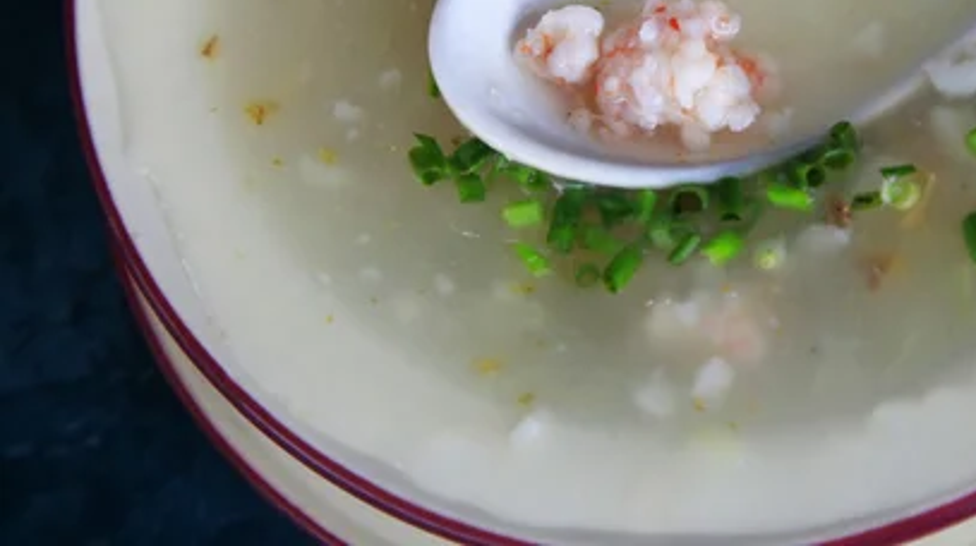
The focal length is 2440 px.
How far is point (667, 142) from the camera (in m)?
0.261
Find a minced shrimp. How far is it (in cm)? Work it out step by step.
Position in the image: (653, 68)
Opposite edges: (519, 46), (773, 89)
Apparent span = sqrt((773 - 519)^2 + (89 - 46)^2) = 258 px
Physical span: about 2.7 cm
Distance from the camera = focal length * physical span / apparent span = 2440 * 2.7 / 258 = 25.5 cm
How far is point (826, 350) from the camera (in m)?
0.256
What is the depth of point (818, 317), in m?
0.257
